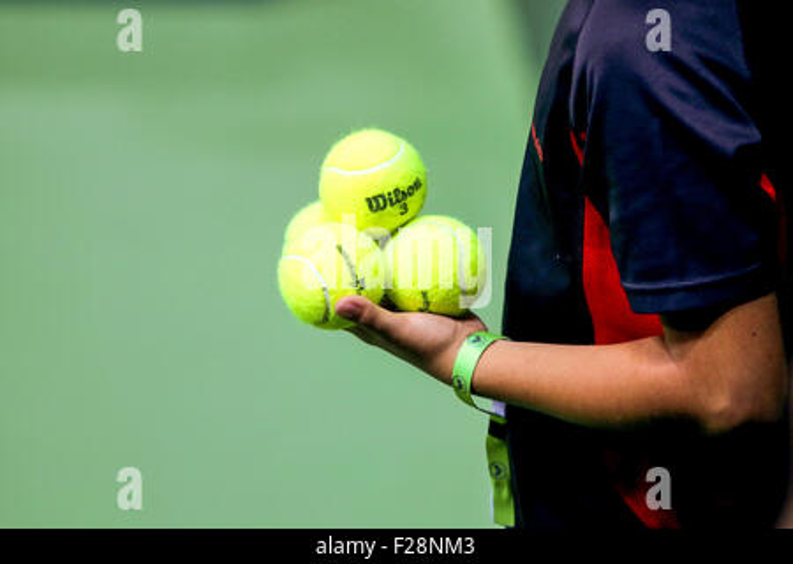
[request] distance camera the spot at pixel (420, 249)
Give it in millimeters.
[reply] About 837 millimeters from the camera.
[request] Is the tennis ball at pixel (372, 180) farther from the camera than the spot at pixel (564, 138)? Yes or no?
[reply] Yes.
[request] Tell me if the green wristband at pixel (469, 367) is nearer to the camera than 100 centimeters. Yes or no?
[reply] Yes.
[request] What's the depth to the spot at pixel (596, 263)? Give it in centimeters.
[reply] It's 73.8 centimeters away.
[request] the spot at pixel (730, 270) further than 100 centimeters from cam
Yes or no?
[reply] No.
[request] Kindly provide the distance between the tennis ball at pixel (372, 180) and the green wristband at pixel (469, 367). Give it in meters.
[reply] Around 0.156 meters.
